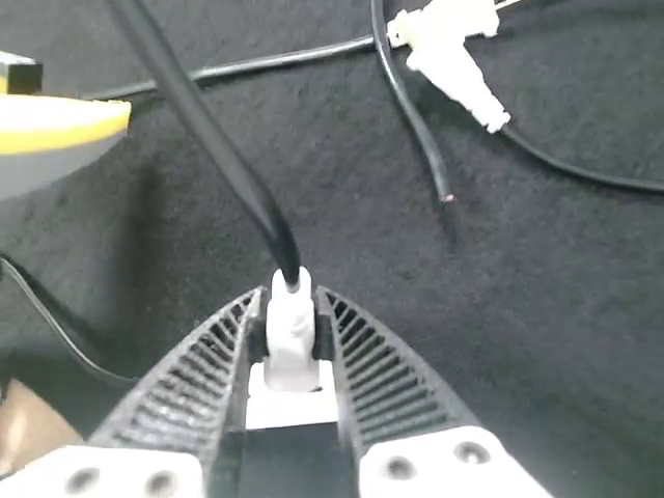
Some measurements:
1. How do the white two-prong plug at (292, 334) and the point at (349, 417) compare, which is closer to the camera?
point at (349, 417)
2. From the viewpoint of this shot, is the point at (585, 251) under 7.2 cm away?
no
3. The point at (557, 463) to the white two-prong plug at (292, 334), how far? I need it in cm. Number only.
9
